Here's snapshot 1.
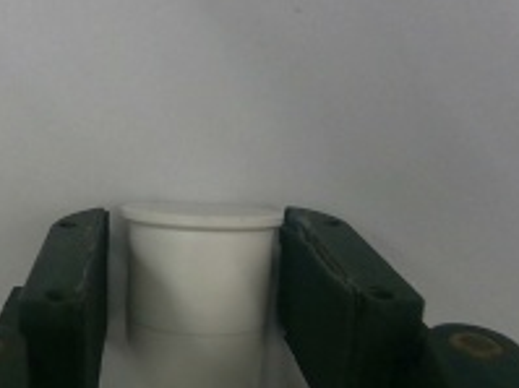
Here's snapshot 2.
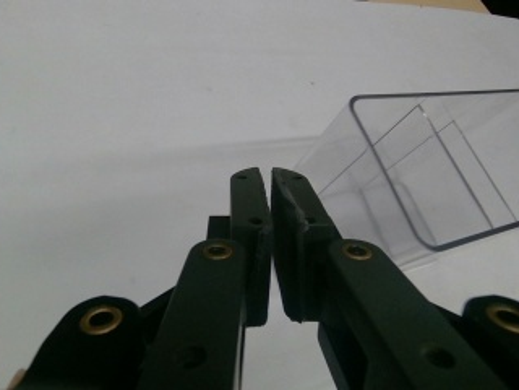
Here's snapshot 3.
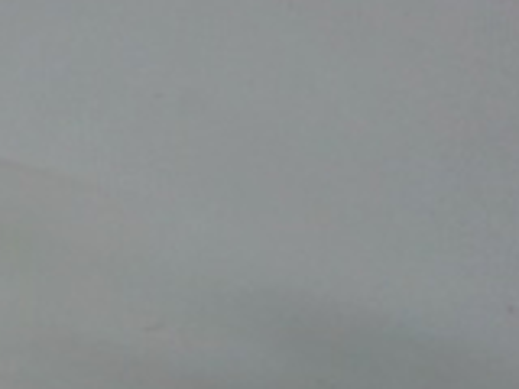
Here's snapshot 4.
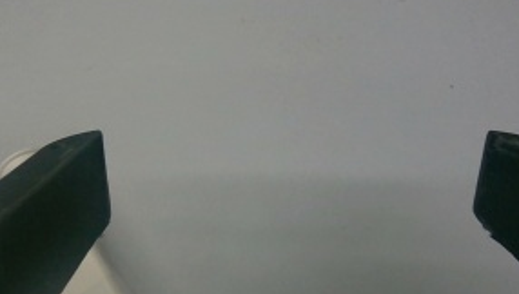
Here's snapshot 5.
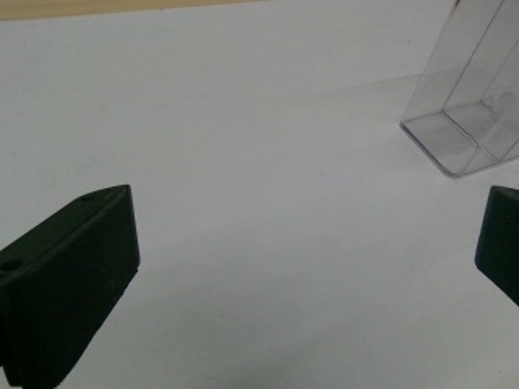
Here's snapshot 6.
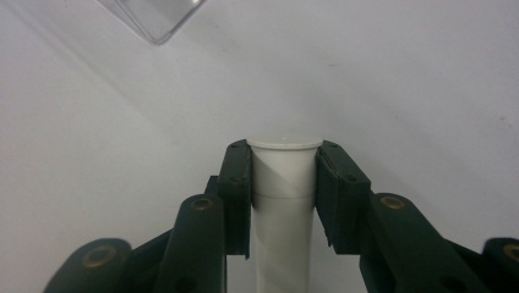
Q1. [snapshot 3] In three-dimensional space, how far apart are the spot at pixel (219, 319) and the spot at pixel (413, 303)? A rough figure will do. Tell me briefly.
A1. I get 0.06 meters.

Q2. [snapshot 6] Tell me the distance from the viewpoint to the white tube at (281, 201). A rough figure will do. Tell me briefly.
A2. Looks like 0.09 meters.

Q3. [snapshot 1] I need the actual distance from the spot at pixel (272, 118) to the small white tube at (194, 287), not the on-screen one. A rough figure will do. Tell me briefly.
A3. The distance is about 0.04 meters.

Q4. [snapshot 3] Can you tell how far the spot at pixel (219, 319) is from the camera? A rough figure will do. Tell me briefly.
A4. Its depth is about 0.20 meters.

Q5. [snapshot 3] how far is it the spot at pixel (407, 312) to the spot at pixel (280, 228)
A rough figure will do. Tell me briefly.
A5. Estimated: 0.05 meters.

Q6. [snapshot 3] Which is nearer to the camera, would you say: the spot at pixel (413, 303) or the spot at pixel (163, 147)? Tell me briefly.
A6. It looks like the spot at pixel (413, 303) is nearer.

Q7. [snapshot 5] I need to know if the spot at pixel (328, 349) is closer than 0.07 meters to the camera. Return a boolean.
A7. False

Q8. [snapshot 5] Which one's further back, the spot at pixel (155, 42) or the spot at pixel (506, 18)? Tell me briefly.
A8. I'd go with the spot at pixel (155, 42).

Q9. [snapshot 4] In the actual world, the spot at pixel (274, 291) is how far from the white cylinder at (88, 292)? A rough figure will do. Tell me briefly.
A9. They're about 0.07 meters apart.

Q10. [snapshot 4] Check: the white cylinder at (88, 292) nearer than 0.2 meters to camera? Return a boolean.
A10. True

